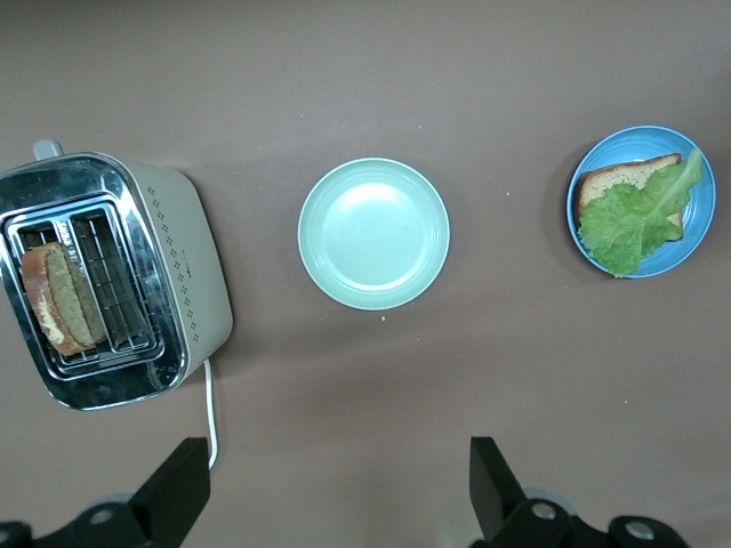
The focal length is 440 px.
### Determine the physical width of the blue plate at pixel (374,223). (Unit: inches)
7.8 inches

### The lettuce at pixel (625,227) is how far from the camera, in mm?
563 millimetres

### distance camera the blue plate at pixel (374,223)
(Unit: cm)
59.1 centimetres

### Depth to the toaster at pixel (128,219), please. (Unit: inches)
16.4 inches

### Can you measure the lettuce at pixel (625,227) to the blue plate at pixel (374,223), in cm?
32.3 centimetres

